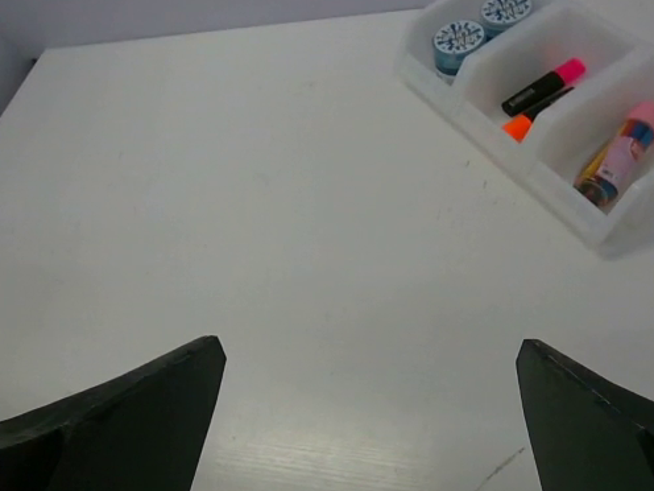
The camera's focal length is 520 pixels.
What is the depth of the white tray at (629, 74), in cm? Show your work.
True size ≈ 19.3 cm
Edge pixels: (506, 173), (612, 25)
Apparent size = √((612 - 506)² + (173 - 25)²) = 182 px
Depth = focal length × true size / apparent size = 520 × 19.3 / 182 = 55.1 cm
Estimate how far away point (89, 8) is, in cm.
85.6
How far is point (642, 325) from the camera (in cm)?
46.9
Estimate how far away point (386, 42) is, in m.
0.731
